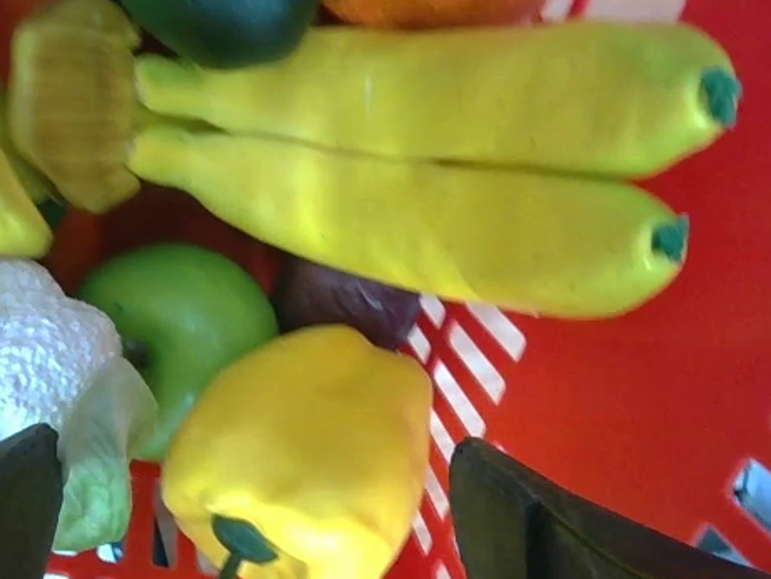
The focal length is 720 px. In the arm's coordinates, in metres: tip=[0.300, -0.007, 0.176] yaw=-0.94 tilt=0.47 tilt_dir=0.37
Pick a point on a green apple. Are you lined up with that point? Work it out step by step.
Green apple: pixel (187, 307)
Spot straight below the gripper: (228, 290)
Gap right in the picture ≈ -0.013 m
Gap up in the picture ≈ -0.003 m
Picture right, in the arm's axes = (cos(yaw), sin(yaw)) = (cos(-0.94), sin(-0.94)) = (0.590, -0.808)
Picture up, in the arm's axes = (-sin(yaw), cos(yaw)) = (0.808, 0.590)
Move = gap right · picture right + gap up · picture up = -0.013 · (0.590, -0.808) + (-0.003) · (0.808, 0.590) = (-0.010, 0.009) m
New position = tip + move = (0.300, -0.007) + (-0.010, 0.009) = (0.290, 0.002) m
Length of the move = √((-0.010)² + 0.009²) = 0.013 m
Lined up (within 0.02 m)? 0.013 < 0.02, so yes
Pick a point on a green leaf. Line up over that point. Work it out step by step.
Green leaf: pixel (109, 424)
Spot straight below the gripper: (228, 290)
Gap right in the picture ≈ -0.032 m
Gap up in the picture ≈ -0.005 m
Picture right, in the arm's axes = (cos(yaw), sin(yaw)) = (cos(-0.94), sin(-0.94)) = (0.590, -0.808)
Picture up, in the arm's axes = (-sin(yaw), cos(yaw)) = (0.808, 0.590)
Move = gap right · picture right + gap up · picture up = -0.032 · (0.590, -0.808) + (-0.005) · (0.808, 0.590) = (-0.023, 0.023) m
New position = tip + move = (0.300, -0.007) + (-0.023, 0.023) = (0.277, 0.016) m
Length of the move = √((-0.023)² + 0.023²) = 0.033 m
Lined up to begin with (within 0.02 m)? 0.033 ≥ 0.02, so no
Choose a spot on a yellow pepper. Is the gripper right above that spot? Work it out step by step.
Yellow pepper: pixel (296, 459)
Spot straight below the gripper: (228, 290)
Gap right in the picture ≈ 0.013 m
Gap up in the picture ≈ -0.026 m
Picture right, in the arm's axes = (cos(yaw), sin(yaw)) = (cos(-0.94), sin(-0.94)) = (0.590, -0.808)
Picture up, in the arm's axes = (-sin(yaw), cos(yaw)) = (0.808, 0.590)
Move = gap right · picture right + gap up · picture up = 0.013 · (0.590, -0.808) + (-0.026) · (0.808, 0.590) = (-0.013, -0.026) m
New position = tip + move = (0.300, -0.007) + (-0.013, -0.026) = (0.287, -0.033) m
Length of the move = √((-0.013)² + (-0.026)²) = 0.029 m
Lined up (within 0.02 m)? 0.029 ≥ 0.02, so no
